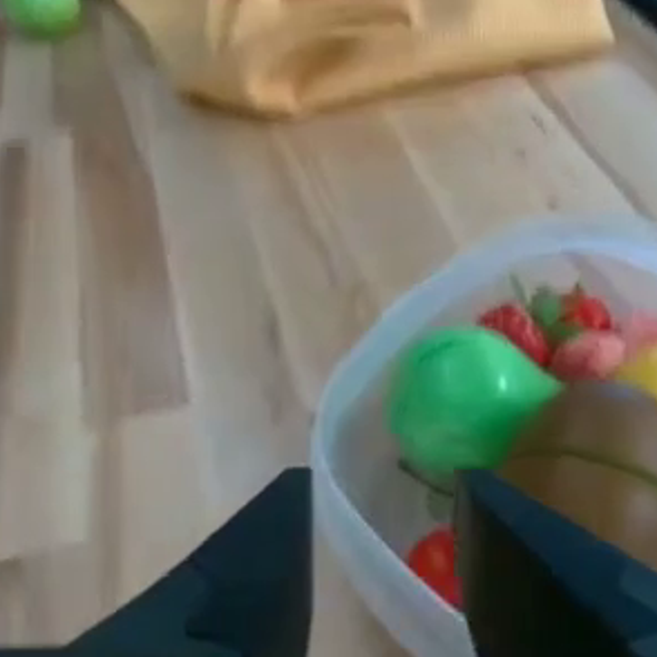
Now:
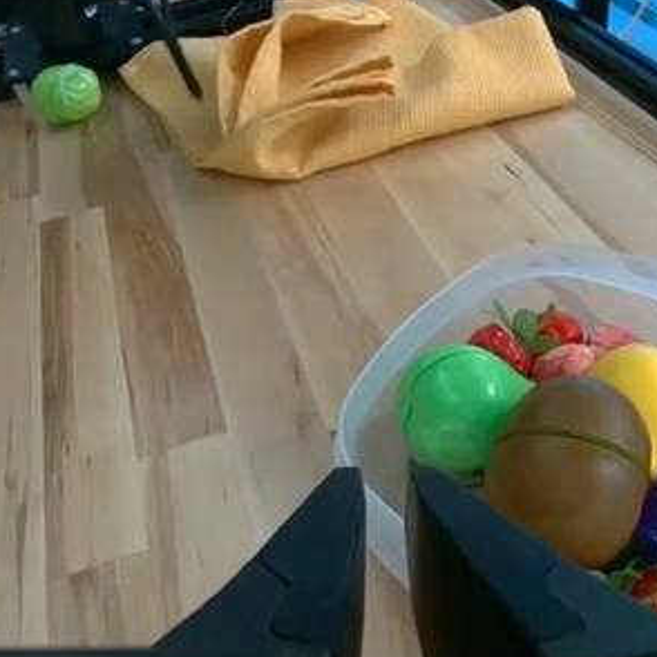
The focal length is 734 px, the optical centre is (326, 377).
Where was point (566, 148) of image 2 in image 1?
[601, 101]
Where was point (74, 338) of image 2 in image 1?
[25, 282]
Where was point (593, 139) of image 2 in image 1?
[631, 93]
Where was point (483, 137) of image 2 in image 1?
[510, 83]
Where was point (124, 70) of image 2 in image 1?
out of view
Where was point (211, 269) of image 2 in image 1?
[187, 211]
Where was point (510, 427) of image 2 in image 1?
[526, 438]
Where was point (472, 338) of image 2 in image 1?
[483, 319]
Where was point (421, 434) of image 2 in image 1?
[415, 432]
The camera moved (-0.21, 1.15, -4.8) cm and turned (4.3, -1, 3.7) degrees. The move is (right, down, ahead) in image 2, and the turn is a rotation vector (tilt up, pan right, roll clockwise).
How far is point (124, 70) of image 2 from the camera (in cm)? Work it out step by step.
Match in image 1: out of view, so can't triangulate
Depth by eye ~ 62.2 cm
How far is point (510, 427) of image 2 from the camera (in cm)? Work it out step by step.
Match in image 1: (526, 438)
Lens distortion: small
With the camera's turn undone = (526, 438) rotated by (-4.3, 1, -3.7) degrees = (547, 481)
Disparity in y = 481 - 427 = 54 px
Pixels from centre = 481 - 377 = 104 px
Depth = (focal length * move down - pixels from centre * move ahead) / disparity = (734 * 1.15 - 104 * (-4.8)) / 54 = (844.1 - (-499.2)) / 54 = 1343.3 / 54 = 24.9 cm
